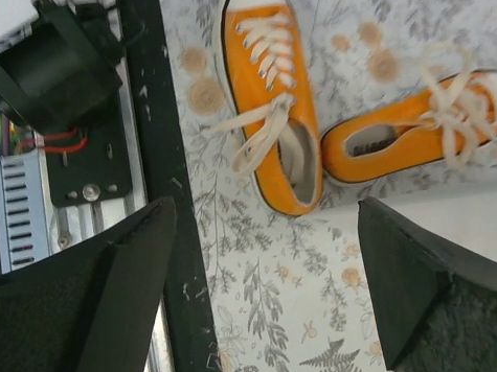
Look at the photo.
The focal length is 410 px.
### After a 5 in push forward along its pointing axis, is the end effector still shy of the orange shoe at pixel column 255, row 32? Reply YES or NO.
YES

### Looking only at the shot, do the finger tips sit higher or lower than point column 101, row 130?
lower

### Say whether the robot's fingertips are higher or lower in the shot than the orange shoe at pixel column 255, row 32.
lower

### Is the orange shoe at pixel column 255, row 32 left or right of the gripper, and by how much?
left by 1.1 cm

